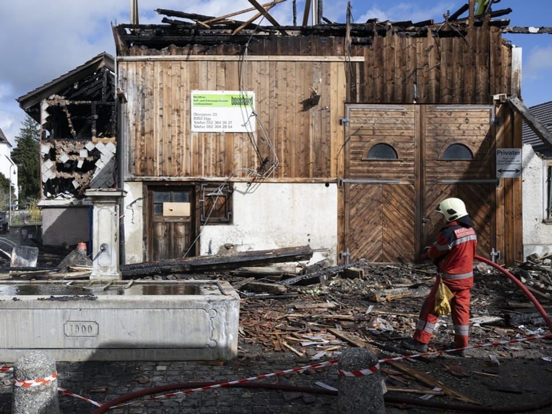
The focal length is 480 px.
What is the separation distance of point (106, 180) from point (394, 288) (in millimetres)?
11599

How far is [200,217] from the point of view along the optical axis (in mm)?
13352

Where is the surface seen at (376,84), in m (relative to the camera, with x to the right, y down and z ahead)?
(2.86, -3.46, 13.59)

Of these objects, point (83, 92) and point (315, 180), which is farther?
point (83, 92)

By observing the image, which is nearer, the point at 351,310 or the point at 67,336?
the point at 67,336

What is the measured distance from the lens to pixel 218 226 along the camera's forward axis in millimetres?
13328

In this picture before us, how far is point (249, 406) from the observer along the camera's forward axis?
189 inches

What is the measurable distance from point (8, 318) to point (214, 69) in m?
9.29

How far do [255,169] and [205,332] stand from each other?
7.75 metres

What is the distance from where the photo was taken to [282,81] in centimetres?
1351

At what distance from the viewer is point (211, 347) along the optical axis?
20.1 feet

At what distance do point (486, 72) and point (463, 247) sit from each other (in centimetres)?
919

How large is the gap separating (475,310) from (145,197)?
881 centimetres

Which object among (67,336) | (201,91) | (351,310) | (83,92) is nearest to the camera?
(67,336)

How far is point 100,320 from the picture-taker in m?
6.00

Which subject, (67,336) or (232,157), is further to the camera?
(232,157)

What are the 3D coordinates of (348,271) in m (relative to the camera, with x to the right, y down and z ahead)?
(1.83, 1.63, 12.20)

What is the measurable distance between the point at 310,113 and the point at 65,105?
1053cm

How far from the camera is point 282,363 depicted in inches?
249

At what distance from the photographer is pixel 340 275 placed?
12.4 metres

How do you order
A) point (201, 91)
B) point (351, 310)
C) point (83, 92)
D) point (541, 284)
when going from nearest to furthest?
1. point (351, 310)
2. point (541, 284)
3. point (201, 91)
4. point (83, 92)

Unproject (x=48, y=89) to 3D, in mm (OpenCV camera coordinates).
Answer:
(-8692, -4483, 18297)

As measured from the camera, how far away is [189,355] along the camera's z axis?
612 centimetres
